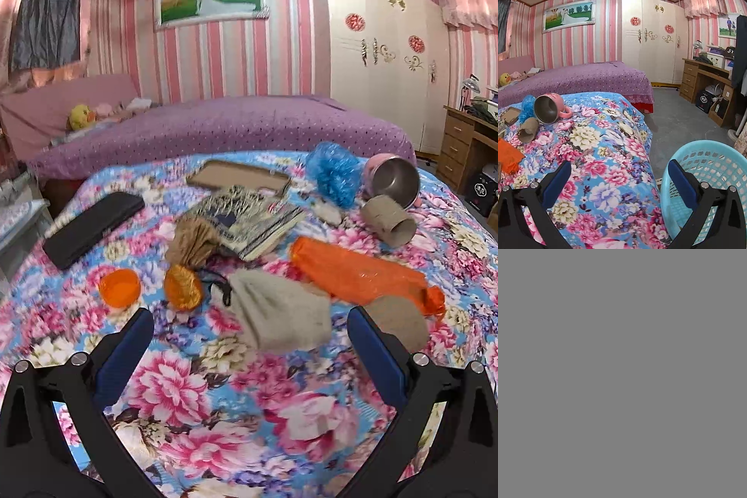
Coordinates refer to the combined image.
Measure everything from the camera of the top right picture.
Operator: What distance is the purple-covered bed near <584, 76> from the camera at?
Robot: 0.89 m
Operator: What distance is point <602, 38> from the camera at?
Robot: 2.19 m
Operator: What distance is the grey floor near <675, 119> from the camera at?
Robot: 1.29 m
